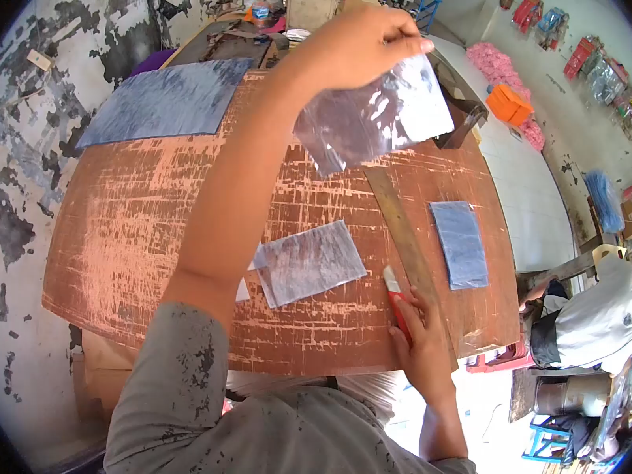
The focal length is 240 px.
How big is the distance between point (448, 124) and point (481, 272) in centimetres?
33.9

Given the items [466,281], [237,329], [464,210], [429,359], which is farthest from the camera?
[464,210]

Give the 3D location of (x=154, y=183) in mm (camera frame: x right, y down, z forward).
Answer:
(-350, -114, 432)

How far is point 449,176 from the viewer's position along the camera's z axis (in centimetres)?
50.6

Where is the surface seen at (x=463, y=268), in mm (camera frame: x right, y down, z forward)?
(287, 62, 410)

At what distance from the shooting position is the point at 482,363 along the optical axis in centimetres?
99.0

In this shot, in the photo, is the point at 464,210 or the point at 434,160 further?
the point at 434,160

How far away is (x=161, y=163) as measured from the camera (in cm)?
45.1

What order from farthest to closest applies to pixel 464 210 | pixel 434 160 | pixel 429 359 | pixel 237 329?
pixel 434 160 → pixel 464 210 → pixel 237 329 → pixel 429 359

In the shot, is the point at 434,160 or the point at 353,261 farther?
the point at 434,160

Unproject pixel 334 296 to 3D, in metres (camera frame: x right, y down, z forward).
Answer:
(0.030, 0.098, 0.392)

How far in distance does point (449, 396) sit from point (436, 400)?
2.4 centimetres

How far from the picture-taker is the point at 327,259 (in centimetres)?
40.8

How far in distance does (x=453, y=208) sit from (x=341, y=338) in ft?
1.15

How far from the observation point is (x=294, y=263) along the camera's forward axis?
0.40 metres

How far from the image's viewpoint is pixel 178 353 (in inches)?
6.98

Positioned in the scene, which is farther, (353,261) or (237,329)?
(353,261)

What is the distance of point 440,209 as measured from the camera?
1.476ft

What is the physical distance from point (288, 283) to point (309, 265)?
0.05m

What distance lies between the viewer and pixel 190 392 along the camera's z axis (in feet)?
0.53

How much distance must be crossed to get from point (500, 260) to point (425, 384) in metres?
0.34

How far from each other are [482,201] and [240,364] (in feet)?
2.05

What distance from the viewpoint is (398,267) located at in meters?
0.41
